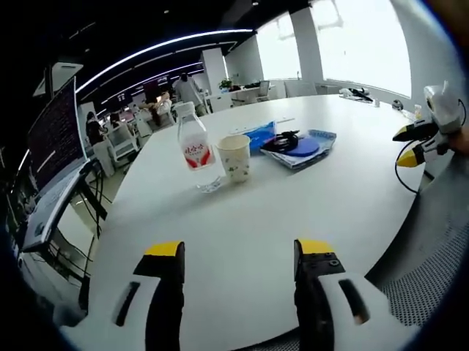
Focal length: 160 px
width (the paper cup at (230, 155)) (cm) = 5
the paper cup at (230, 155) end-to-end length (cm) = 10
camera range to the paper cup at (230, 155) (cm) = 28
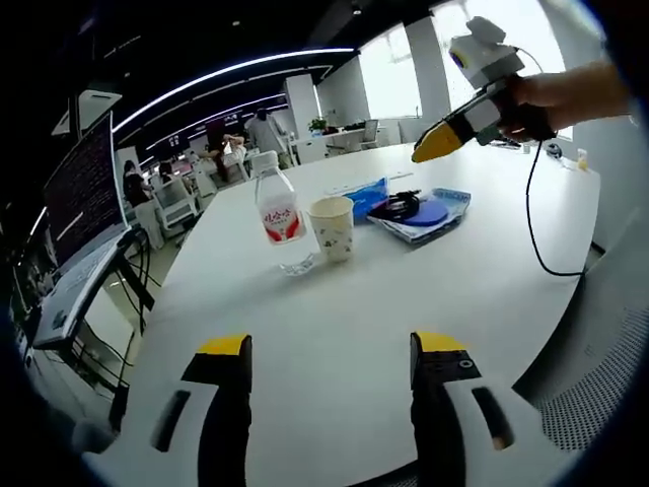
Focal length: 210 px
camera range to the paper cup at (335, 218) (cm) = 27
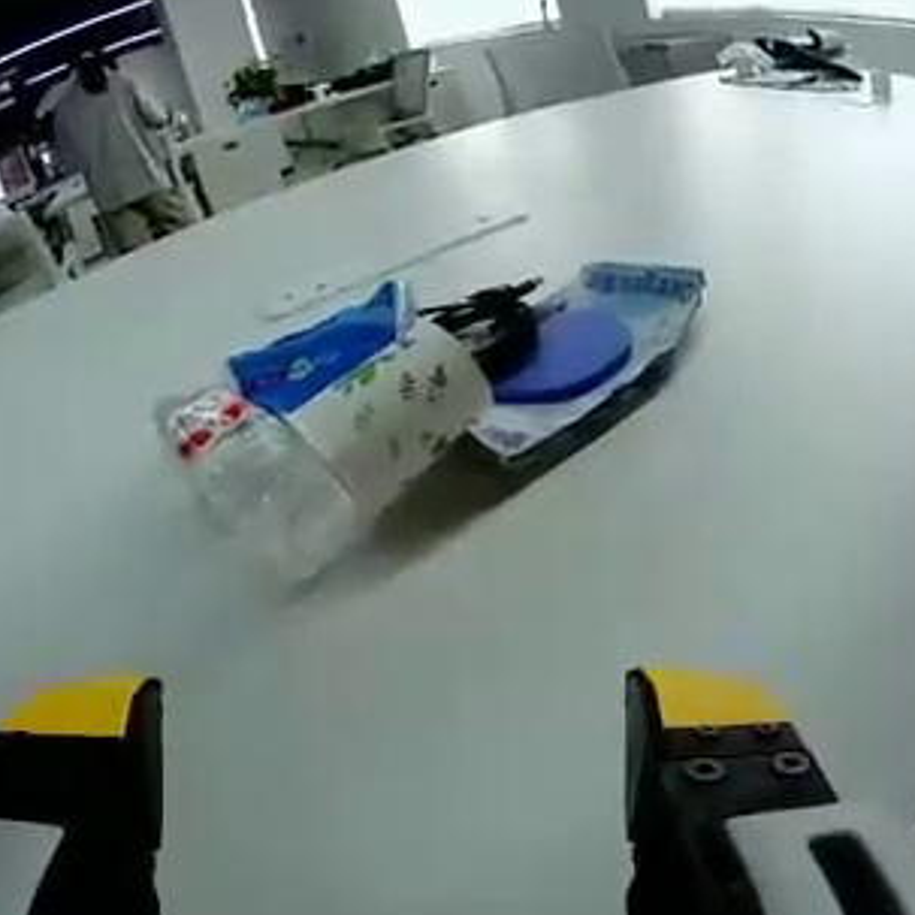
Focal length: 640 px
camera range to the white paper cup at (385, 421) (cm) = 27
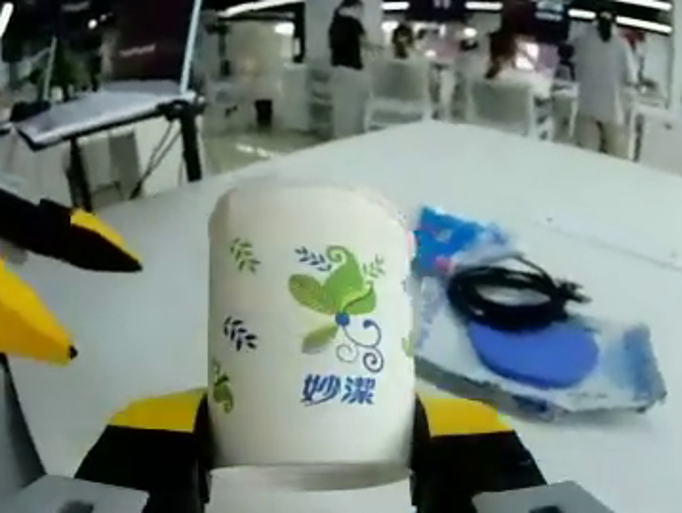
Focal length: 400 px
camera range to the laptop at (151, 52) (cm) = 65
